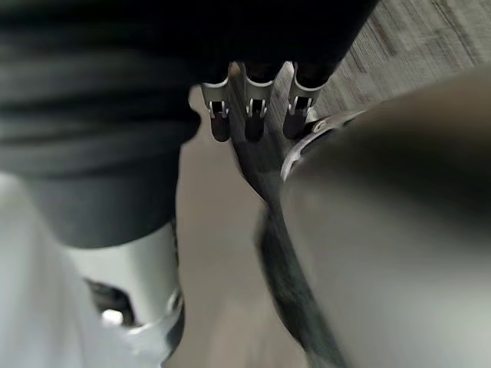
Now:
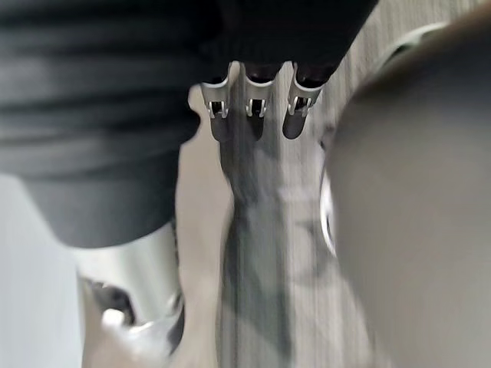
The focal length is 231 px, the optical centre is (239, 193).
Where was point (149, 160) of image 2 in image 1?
on the gripper
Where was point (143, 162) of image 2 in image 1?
on the gripper
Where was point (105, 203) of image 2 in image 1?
on the gripper
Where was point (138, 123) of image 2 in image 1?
on the gripper
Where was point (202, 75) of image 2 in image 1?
on the gripper
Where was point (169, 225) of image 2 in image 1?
on the gripper
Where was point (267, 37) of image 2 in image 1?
on the gripper
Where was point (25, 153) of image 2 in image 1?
on the gripper
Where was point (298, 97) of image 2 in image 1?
on the gripper
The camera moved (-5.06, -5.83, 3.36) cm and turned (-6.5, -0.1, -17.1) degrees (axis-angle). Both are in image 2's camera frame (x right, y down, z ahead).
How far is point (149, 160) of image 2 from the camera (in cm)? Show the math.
Same point in image 1: it moves with the camera, so can't triangulate
Depth by eye ~ 6.2 cm
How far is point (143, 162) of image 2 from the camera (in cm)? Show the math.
Same point in image 1: it moves with the camera, so can't triangulate
Depth by eye ~ 6.1 cm
